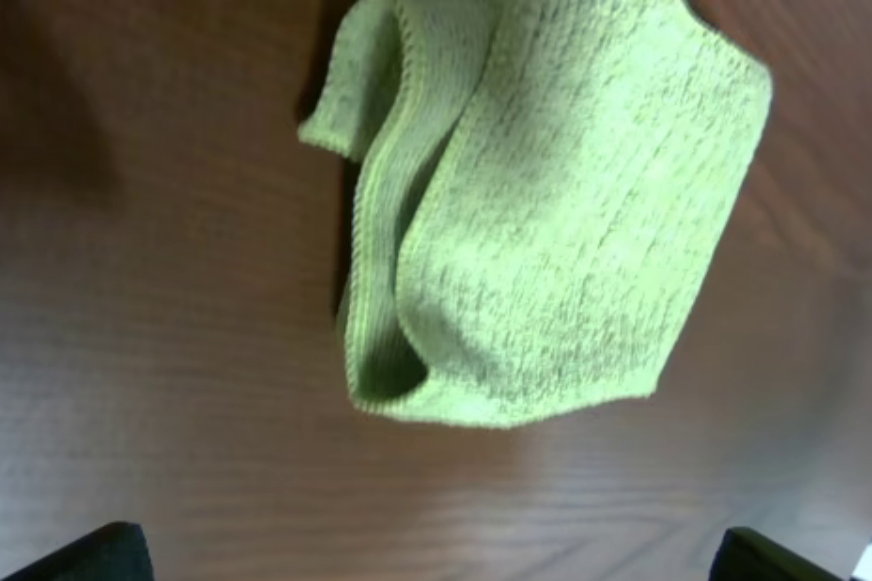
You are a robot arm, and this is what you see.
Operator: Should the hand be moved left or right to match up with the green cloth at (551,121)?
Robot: Right.
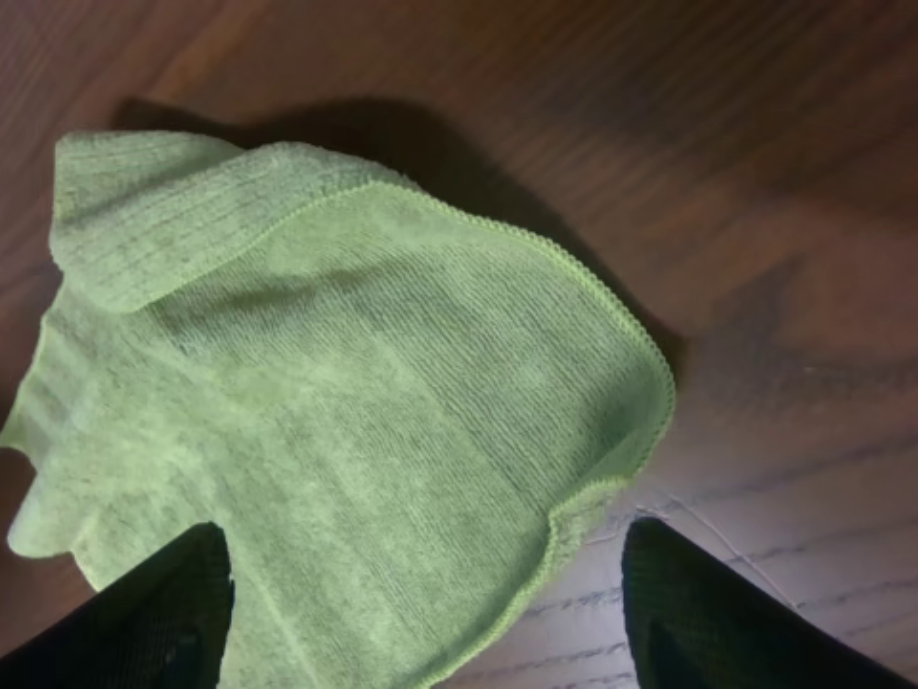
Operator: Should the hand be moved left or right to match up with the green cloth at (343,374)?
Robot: Left.
